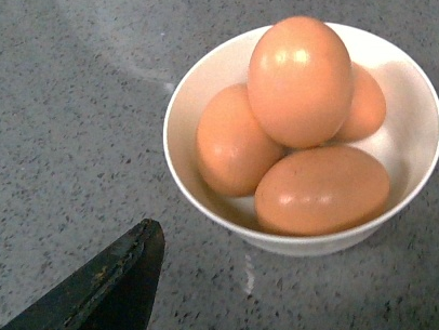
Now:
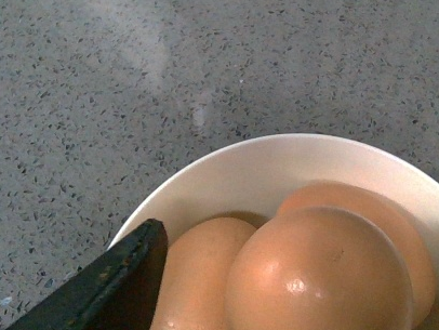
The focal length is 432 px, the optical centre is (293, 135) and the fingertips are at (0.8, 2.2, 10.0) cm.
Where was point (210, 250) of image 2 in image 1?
[232, 103]
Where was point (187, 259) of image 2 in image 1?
[217, 114]
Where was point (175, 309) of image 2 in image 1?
[217, 137]
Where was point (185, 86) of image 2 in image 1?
[198, 34]
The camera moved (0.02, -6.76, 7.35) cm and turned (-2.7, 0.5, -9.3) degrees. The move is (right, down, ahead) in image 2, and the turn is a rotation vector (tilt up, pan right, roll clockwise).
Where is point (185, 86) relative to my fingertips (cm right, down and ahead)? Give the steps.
Same point in image 1: (198, 34)
Lens distortion: small
Corrected for the turn = (198, 34) rotated by (2.7, -0.5, 9.3) degrees = (212, -2)
Disparity in y = -2 - 86 = -88 px
Pixels from centre = -2 - 135 = -137 px
Depth = (focal length · move down - pixels from centre · move ahead) / disparity = (432 · (-6.76) - (-137) · 7.35) / (-88) = (-2920.32 - (-1006.95)) / (-88) = -1913.37 / (-88) = 21.7 cm
Right of the camera = (x - centre x) · depth / focal length = (185 - 293) · 21.7 / 432 = -5.4 cm
Down from the camera = (y - centre y) · depth / focal length = (86 - 135) · 21.7 / 432 = -2.5 cm
From the fingertips = (right, down, depth) - fingertips = (-5.4, -2.5, 21.7) - (0.8, 2.2, 10.0) = (-6.2, -4.7, 11.7) cm
Between the fingers? no
